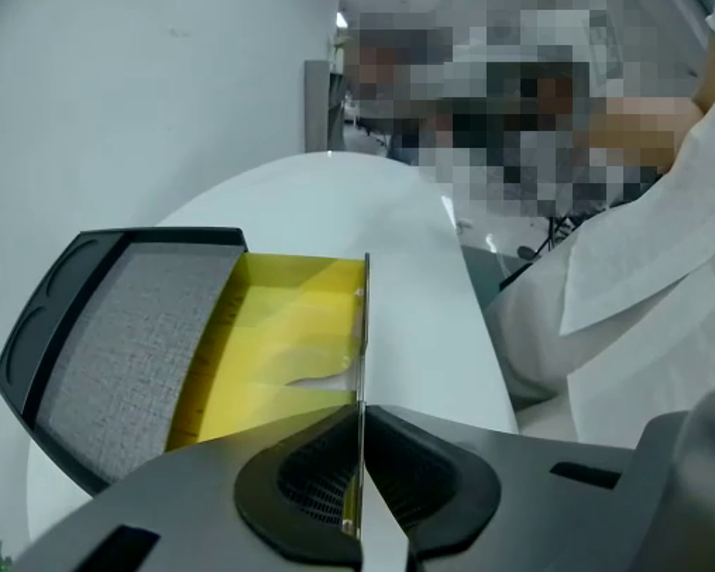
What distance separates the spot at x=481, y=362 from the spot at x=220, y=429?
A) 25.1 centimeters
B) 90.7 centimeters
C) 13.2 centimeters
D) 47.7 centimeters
A
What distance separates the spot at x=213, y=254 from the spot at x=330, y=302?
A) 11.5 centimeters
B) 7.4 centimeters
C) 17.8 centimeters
A
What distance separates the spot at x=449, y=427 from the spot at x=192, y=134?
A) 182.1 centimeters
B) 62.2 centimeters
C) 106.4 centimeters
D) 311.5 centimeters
B
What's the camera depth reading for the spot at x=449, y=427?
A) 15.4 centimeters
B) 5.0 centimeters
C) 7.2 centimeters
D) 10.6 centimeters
C
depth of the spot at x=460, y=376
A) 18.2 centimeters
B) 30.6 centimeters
A
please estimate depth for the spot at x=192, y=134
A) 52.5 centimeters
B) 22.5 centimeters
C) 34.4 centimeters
C
